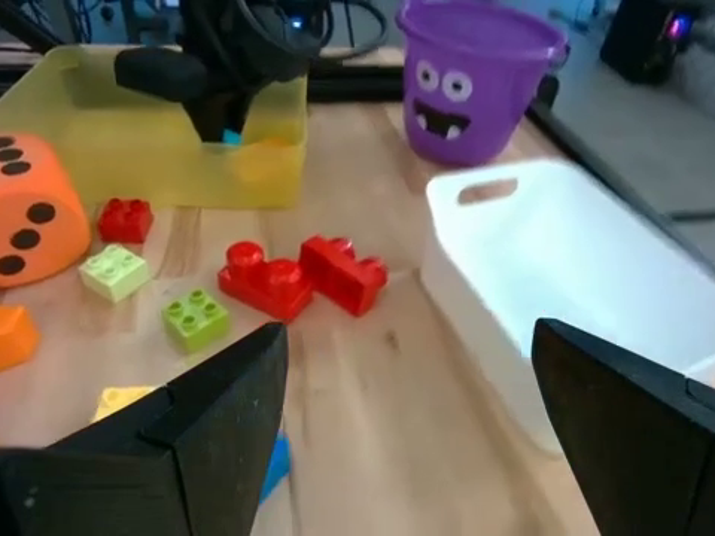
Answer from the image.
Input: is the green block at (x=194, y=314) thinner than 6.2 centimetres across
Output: yes
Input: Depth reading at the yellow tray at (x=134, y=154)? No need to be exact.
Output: around 38 centimetres
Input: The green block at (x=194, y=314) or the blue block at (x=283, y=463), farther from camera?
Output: the green block
